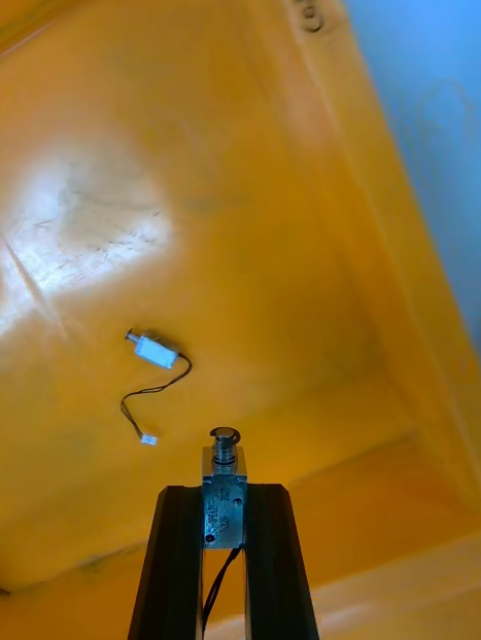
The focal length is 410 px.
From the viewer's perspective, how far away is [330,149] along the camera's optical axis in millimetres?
146

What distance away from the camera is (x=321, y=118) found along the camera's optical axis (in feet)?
0.43

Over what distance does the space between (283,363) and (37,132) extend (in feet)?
0.55

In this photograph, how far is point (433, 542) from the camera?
0.586 ft

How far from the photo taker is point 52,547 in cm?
26.4

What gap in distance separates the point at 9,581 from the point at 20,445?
113 millimetres

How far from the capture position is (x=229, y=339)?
0.714ft

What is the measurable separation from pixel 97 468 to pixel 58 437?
30 millimetres

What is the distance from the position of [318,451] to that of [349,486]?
0.080 ft

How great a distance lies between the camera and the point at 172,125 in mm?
185

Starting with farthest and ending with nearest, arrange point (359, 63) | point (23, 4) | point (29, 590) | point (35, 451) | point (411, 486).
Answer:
point (29, 590)
point (35, 451)
point (411, 486)
point (23, 4)
point (359, 63)

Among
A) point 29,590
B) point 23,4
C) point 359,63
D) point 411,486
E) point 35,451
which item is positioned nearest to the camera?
point 359,63

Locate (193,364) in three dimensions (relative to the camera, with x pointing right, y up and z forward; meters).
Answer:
(-0.026, -0.024, 0.222)

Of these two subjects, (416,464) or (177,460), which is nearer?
(416,464)

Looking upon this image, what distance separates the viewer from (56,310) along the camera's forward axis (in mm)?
213

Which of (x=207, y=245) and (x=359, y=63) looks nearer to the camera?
(x=359, y=63)

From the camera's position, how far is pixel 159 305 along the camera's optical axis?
21.2cm

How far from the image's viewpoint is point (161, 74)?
0.585ft

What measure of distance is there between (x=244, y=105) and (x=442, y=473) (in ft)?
0.67

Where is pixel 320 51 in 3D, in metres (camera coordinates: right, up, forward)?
(0.024, 0.081, 0.120)

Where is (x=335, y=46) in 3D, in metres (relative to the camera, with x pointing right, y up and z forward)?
(0.029, 0.083, 0.119)

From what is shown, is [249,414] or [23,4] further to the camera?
[249,414]

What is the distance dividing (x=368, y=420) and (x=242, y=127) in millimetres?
170
